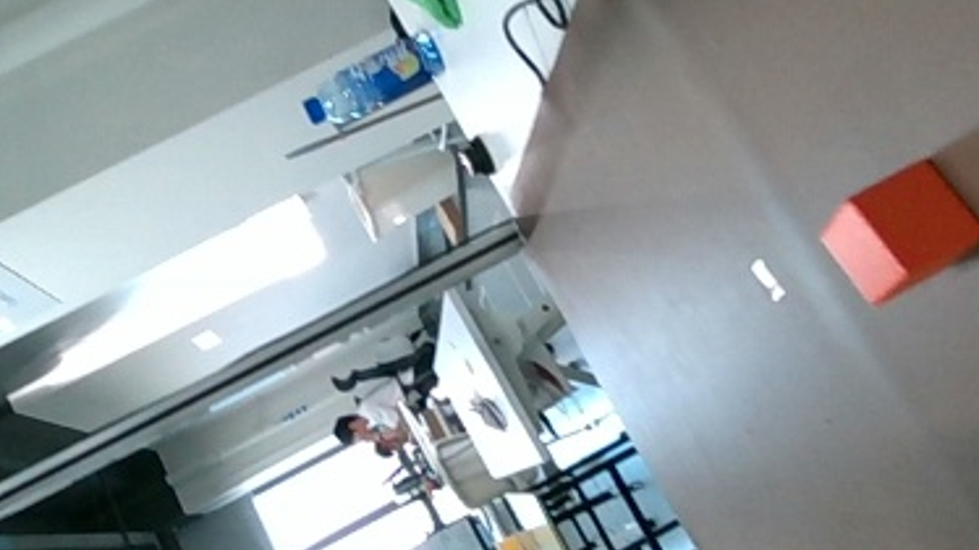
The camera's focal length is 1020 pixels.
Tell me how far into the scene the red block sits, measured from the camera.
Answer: 50.0 centimeters.
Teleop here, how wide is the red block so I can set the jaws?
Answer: 6.5 centimeters.
